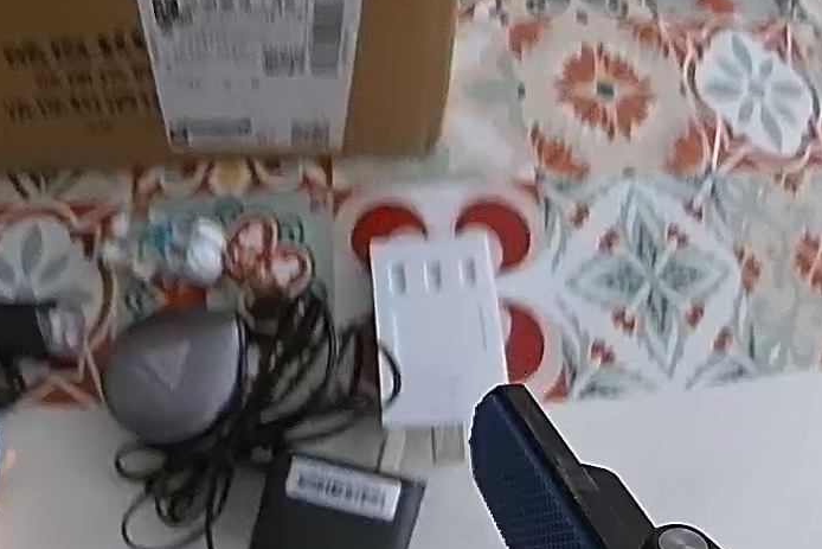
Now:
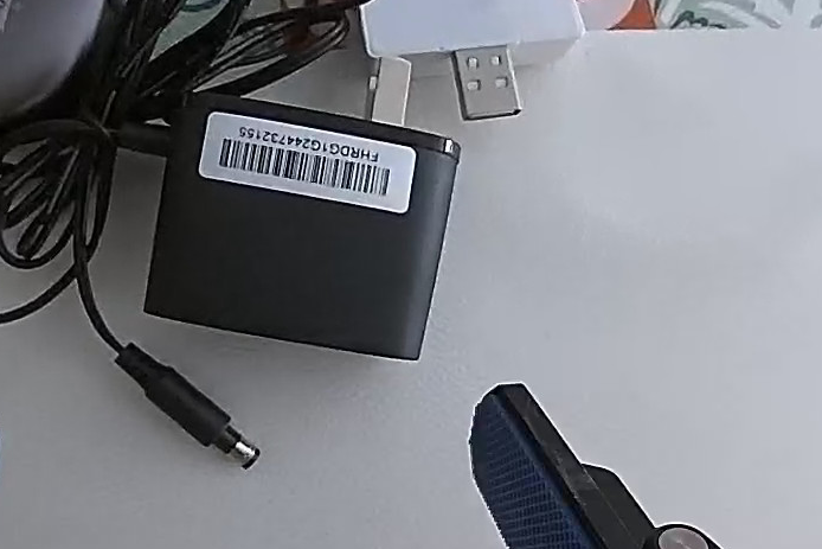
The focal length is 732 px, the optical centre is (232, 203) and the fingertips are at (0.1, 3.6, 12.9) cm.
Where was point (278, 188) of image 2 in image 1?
[326, 503]
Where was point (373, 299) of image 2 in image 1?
out of view
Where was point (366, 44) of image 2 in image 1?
[382, 421]
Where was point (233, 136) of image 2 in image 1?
[305, 473]
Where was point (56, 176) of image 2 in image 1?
[198, 475]
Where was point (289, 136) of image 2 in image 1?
[334, 475]
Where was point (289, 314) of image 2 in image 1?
out of view
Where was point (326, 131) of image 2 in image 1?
[354, 472]
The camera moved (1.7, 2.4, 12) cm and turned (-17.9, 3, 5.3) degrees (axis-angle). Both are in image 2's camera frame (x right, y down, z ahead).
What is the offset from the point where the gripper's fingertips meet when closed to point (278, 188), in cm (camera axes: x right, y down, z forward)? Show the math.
Same point in image 1: (326, 503)
Lens distortion: too large to triangulate
Depth ~ 12.8 cm
Right of the camera = (x - centre x) * depth / focal length = (278 - 232) * 12.8 / 732 = 0.8 cm
Down from the camera = (y - centre y) * depth / focal length = (188 - 203) * 12.8 / 732 = -0.3 cm
Offset = (right, down, depth) - fingertips = (0.8, -0.3, 12.8) - (0.1, 3.6, 12.9) = (0.7, -3.9, -0.1) cm
Is that point where the fingertips would close? no
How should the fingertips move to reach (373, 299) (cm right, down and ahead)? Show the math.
Same point in image 1: out of view, so can't triangulate
Depth ~ 12.7 cm
Right of the camera = (x - centre x) * depth / focal length = (373 - 232) * 12.7 / 732 = 2.4 cm
Down from the camera = (y - centre y) * depth / focal length = (299 - 203) * 12.7 / 732 = 1.7 cm
Offset = (right, down, depth) - fingertips = (2.4, 1.7, 12.7) - (0.1, 3.6, 12.9) = (2.3, -1.9, -0.2) cm
Is that point where the fingertips would close? no
